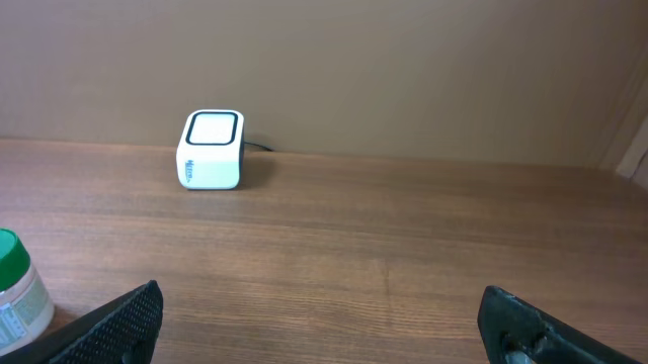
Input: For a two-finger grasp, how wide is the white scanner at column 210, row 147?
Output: roughly 9.4 cm
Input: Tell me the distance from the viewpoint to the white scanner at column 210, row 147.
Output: roughly 47.9 cm
